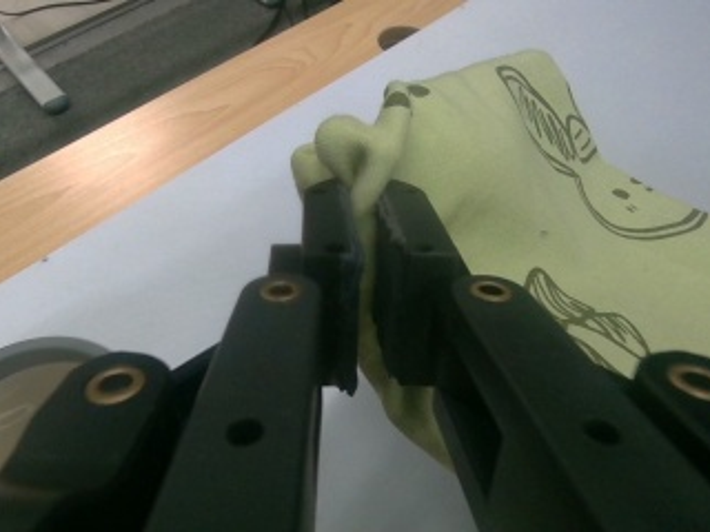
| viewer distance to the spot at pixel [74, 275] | 264 millimeters |
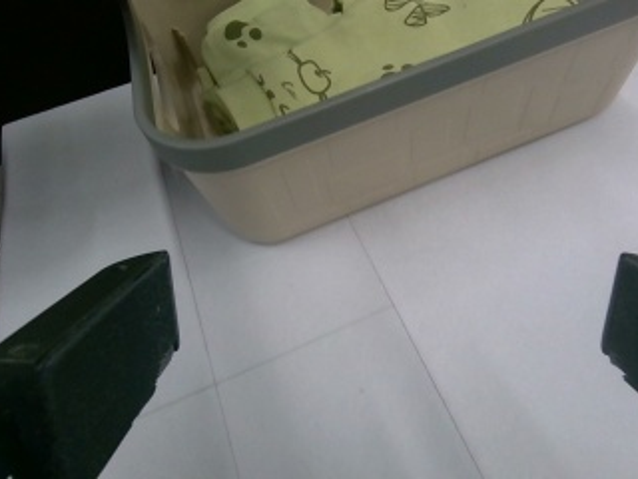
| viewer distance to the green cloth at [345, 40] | 265 millimeters |
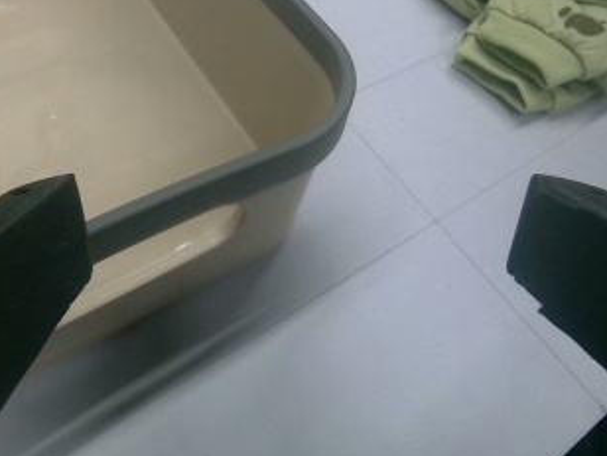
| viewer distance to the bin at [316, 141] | 126 millimeters |
